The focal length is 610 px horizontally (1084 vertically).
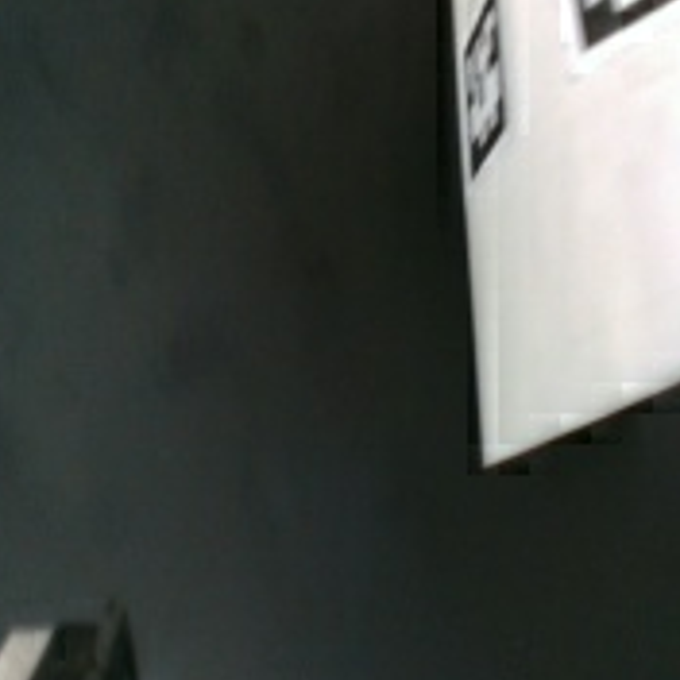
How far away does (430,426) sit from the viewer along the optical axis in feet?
0.613

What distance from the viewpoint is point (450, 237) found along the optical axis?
189 mm

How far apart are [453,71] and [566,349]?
0.077 m

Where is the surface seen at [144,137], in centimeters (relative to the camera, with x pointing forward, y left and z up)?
(18.3, 5.7, 3.3)

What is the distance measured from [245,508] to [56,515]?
0.171 feet

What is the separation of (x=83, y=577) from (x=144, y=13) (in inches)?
3.66

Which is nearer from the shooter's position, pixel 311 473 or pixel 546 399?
pixel 546 399

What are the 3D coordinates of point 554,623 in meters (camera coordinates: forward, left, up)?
(0.188, -0.067, -0.050)

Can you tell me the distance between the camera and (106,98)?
182 mm

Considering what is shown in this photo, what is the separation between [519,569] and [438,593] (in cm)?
2.6

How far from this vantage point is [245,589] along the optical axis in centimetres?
18.2

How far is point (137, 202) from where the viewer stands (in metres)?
0.182

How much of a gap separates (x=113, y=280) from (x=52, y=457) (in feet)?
0.107

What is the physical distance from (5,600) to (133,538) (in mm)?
35

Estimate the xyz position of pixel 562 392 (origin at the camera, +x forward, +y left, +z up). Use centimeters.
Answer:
(13.2, -4.9, -0.6)

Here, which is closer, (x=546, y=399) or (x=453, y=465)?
(x=546, y=399)

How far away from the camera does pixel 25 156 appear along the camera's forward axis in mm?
180

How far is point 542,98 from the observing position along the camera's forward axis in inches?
5.38

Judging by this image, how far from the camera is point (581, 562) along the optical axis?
18.9 centimetres

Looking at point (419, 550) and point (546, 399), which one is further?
point (419, 550)

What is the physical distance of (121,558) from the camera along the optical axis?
0.588 ft
